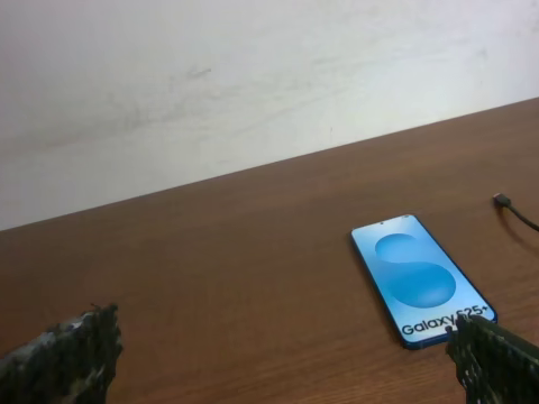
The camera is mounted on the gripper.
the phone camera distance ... 30.5 cm
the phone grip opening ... 7.5 cm
